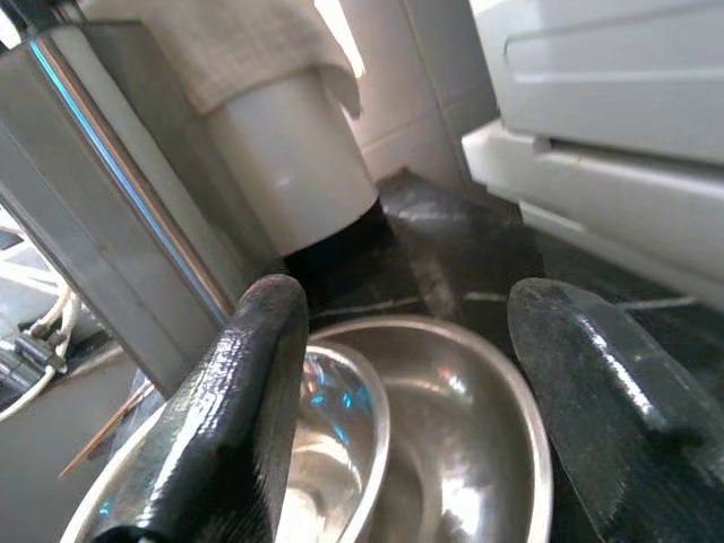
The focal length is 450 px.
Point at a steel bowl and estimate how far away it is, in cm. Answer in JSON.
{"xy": [468, 477], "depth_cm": 17.9}
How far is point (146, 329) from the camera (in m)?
0.298
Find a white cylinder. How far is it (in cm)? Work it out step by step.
Position in the image: (283, 136)
Edge pixels: (259, 87), (332, 233)
Apparent span = sqrt((332 - 259)**2 + (233 - 87)**2) = 163 px
Actual span ~ 13.5 cm
Depth = focal length * actual span / apparent span = 450 * 13.5 / 163 = 37.3 cm
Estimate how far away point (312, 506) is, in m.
0.204
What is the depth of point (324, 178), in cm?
40.0
